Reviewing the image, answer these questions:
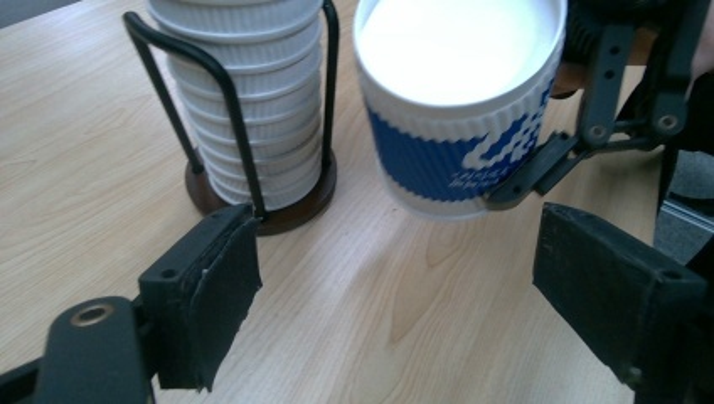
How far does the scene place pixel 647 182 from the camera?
306 mm

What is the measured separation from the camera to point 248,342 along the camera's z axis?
8.02 inches

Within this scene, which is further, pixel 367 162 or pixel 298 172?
pixel 367 162

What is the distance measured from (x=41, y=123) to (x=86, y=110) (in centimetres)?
3.3

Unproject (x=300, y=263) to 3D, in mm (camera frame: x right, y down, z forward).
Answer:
(-37, 39, 235)

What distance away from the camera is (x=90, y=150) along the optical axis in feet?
0.904

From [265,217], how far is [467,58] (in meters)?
0.167

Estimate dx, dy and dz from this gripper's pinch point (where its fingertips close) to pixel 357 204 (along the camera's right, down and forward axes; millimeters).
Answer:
(-10, -6, 154)

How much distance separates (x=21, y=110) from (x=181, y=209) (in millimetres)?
177

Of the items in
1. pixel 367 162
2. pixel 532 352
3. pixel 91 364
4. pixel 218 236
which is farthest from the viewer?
pixel 367 162

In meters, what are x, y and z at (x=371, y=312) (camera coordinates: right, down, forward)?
(0.008, 0.066, 0.219)

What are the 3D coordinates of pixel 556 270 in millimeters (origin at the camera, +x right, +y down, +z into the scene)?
(48, 16, 88)

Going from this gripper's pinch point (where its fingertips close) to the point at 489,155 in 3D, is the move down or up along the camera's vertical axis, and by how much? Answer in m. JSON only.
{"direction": "up", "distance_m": 0.023}

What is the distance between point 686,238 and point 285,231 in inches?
51.06

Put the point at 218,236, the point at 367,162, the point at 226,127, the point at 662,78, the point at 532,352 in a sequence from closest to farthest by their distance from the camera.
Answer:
1. the point at 218,236
2. the point at 662,78
3. the point at 226,127
4. the point at 532,352
5. the point at 367,162

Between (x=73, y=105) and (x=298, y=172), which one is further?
(x=73, y=105)

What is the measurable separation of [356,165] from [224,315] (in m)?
0.222

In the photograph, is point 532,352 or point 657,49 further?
point 532,352

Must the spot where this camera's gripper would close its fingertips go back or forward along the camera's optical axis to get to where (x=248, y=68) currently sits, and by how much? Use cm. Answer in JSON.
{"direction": "forward", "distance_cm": 4.5}

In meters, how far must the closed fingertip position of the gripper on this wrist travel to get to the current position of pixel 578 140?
0.086

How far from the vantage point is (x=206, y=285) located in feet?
0.229

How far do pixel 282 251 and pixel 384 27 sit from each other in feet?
0.532

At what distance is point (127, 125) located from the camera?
0.295 m

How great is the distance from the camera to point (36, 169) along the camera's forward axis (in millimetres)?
262

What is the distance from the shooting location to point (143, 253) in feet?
0.754

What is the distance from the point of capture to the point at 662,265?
0.212ft

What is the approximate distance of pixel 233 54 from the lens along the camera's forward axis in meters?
0.154
